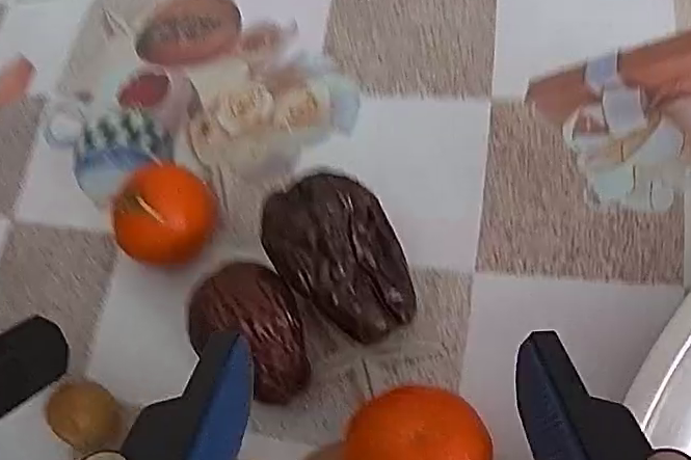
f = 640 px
Query: How wide is the dark date at pixel 326,236 where the fingers would close on it? Answer in a sentence.
Result: The span of the dark date at pixel 326,236 from edge to edge is 3.5 centimeters.
Query: For this image, determine the depth of the small brown round fruit at pixel 83,413. Answer in a sentence.
Result: From the lens, the small brown round fruit at pixel 83,413 is about 18.5 centimeters away.
Query: Estimate the distance between the camera and the dark date at pixel 326,236. Answer in a sentence.
Result: Relative to the camera, the dark date at pixel 326,236 sits at a depth of 18.1 centimeters.
